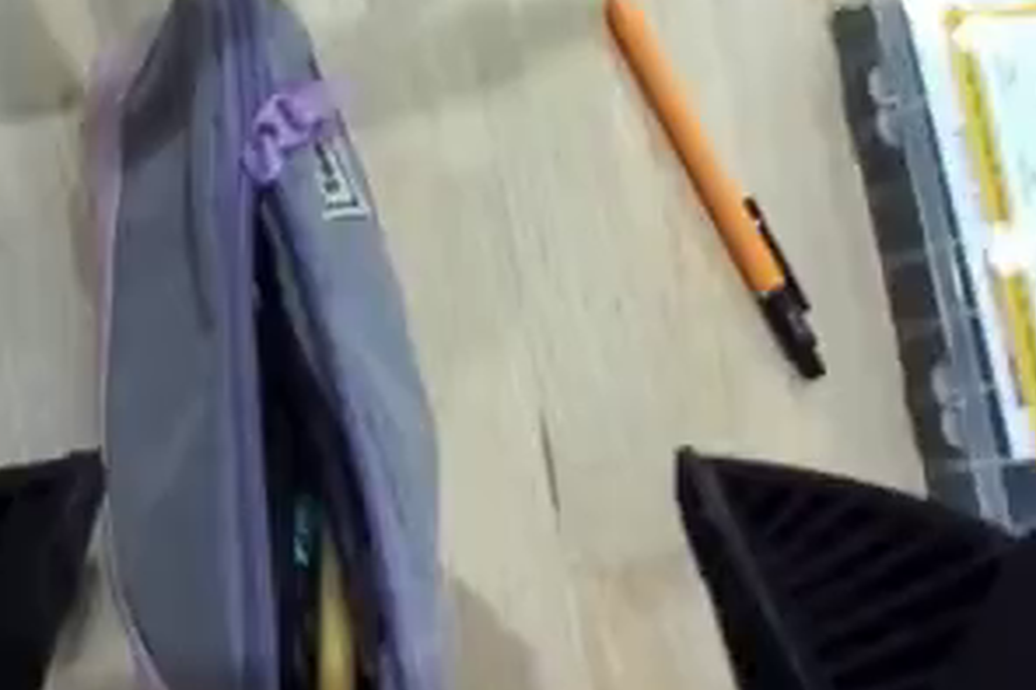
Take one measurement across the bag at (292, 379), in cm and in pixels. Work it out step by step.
True size ≈ 7.8 cm
Endpoints: (101, 389), (419, 373)
Apparent size = √((419 − 101)² + (389 − 373)²) = 318 px
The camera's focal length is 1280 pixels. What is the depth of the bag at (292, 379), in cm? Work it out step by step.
Distance = focal length × true size / apparent size = 1280 × 7.8 / 318 = 31.4 cm
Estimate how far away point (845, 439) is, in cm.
43.4
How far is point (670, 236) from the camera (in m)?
0.428
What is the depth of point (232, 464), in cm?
28.6
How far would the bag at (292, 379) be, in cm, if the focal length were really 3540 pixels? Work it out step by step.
Distance = focal length × true size / apparent size = 3540 × 7.8 / 318 = 86.8 cm
